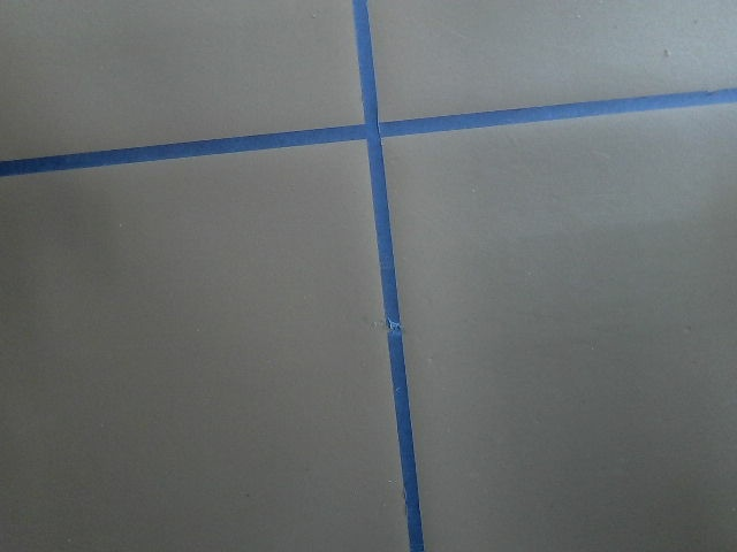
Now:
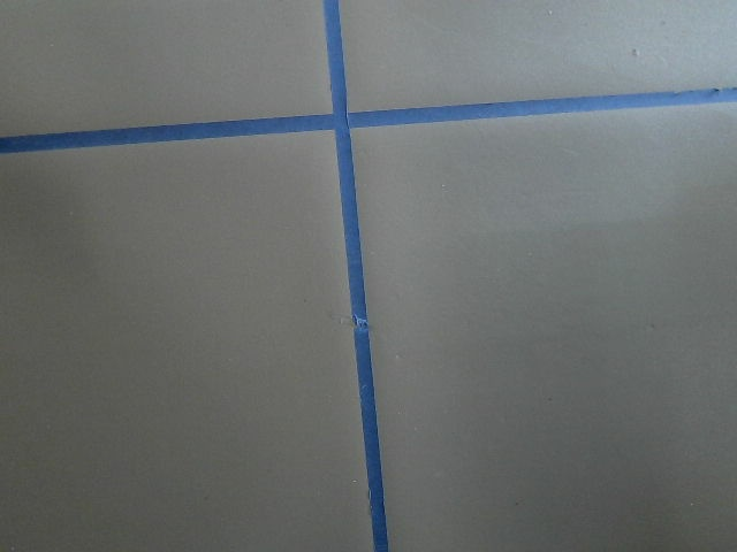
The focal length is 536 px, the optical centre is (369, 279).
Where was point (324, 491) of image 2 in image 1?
[360, 491]
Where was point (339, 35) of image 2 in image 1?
[369, 47]
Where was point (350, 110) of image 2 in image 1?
[381, 120]
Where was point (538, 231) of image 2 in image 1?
[570, 234]
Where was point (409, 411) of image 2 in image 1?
[442, 413]
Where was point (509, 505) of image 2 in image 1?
[544, 507]
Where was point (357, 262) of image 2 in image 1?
[390, 268]
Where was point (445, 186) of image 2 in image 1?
[475, 192]
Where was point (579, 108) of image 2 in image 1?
[610, 110]
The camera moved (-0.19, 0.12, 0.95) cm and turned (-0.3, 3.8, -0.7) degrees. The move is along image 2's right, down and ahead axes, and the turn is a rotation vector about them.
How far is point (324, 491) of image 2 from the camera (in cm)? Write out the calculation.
Match in image 1: (360, 491)
Lens distortion: small
Without the rotation = (360, 491) rotated by (0.3, -3.8, 0.7) degrees = (322, 488)
Parallax in y = 488 - 491 = -3 px, too small to triangulate
Depth by eye ~ 36.6 cm
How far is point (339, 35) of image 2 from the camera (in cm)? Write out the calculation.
Match in image 1: (369, 47)
Lens distortion: small
Without the rotation = (369, 47) rotated by (0.3, -3.8, 0.7) degrees = (336, 43)
Parallax in y = 43 - 35 = 8 px, too small to triangulate
Depth by eye ~ 34.9 cm
